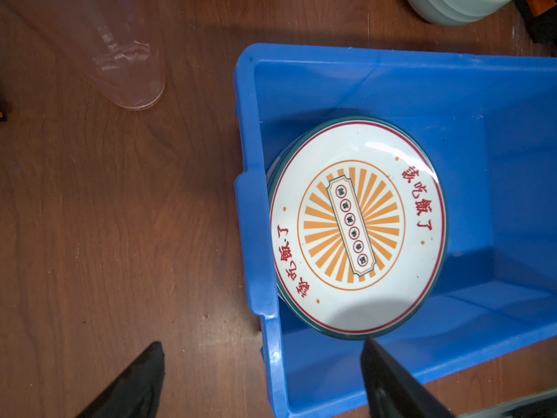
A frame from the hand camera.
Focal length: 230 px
How far back from the lens is the spot at (473, 156), in inches? Format: JSON
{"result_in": 13.2}

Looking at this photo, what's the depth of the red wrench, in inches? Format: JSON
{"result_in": null}

What's the z-distance of the spot at (378, 88) from the camera, in inches? Format: JSON
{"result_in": 8.6}

Is a sunburst plate in the frame? Format: JSON
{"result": true}

